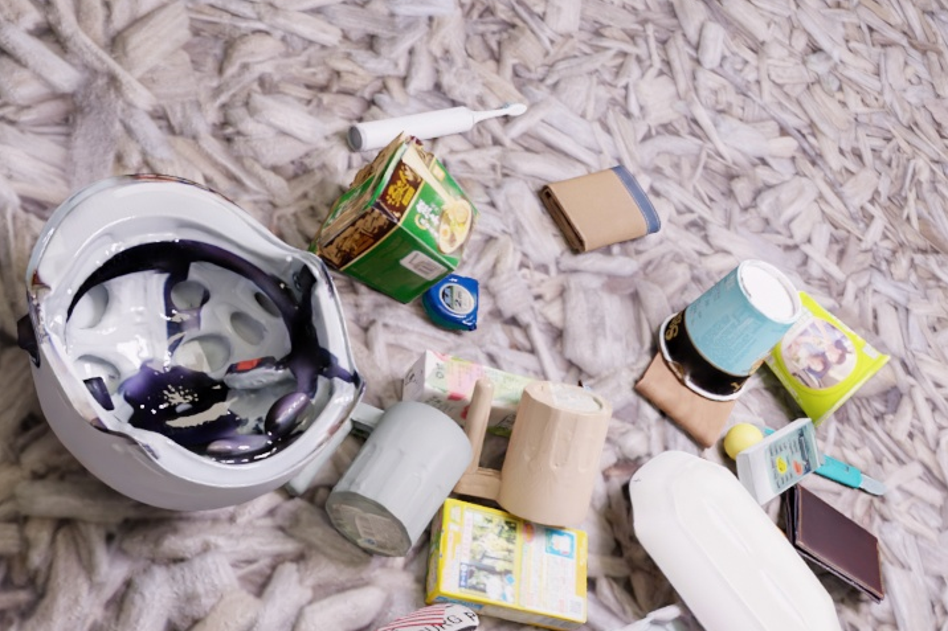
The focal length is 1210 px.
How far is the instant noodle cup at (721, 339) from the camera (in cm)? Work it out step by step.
Opposite edges: (776, 268), (682, 382)
Physical span ≈ 15.1 cm
Span in pixels = √((776 − 682)² + (382 − 268)²) = 148 px
Depth = focal length × physical span ÷ span in pixels = 1210 × 15.1 ÷ 148 = 123.5 cm
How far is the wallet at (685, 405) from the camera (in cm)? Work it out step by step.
Opposite edges: (641, 375), (725, 428)
Physical span ≈ 10.2 cm
Span in pixels = √((725 − 641)² + (428 − 375)²) = 99 px
Depth = focal length × physical span ÷ span in pixels = 1210 × 10.2 ÷ 99 = 124.7 cm
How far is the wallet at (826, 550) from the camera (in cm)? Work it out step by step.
Opposite edges: (780, 507), (882, 578)
Physical span ≈ 12.7 cm
Span in pixels = √((882 − 780)² + (578 − 507)²) = 124 px
Depth = focal length × physical span ÷ span in pixels = 1210 × 12.7 ÷ 124 = 123.9 cm
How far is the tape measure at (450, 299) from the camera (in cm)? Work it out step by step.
Opposite edges: (421, 301), (479, 301)
Physical span ≈ 5.4 cm
Span in pixels = 479 − 421 = 58 px
Depth = focal length × physical span ÷ span in pixels = 1210 × 5.4 ÷ 58 = 112.7 cm
